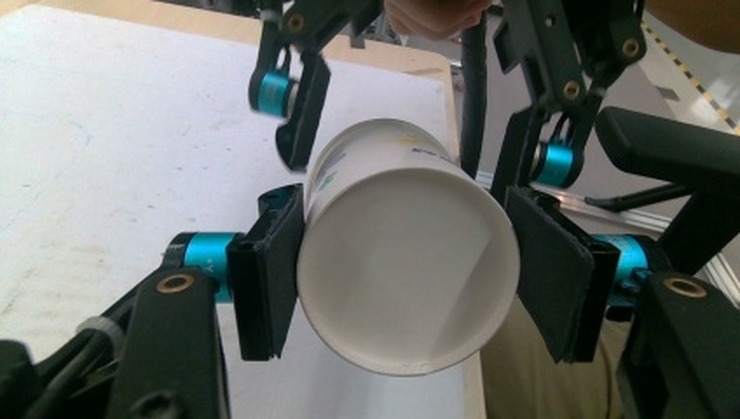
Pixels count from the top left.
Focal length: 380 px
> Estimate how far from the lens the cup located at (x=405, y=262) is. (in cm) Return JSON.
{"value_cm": 8.9}
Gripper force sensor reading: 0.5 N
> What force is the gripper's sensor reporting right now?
The gripper force sensor reads 0.5 N.
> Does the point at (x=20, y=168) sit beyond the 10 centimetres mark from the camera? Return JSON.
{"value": true}
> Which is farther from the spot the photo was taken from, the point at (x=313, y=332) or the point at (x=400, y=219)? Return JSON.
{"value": "point at (x=313, y=332)"}
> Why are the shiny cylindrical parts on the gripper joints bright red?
They're actually bright blue, not red.
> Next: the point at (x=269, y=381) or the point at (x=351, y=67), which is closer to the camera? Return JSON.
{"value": "point at (x=269, y=381)"}
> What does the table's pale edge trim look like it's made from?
Light-coloured wood
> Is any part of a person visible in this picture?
Yes, part of a person's hand can be seen near the top.
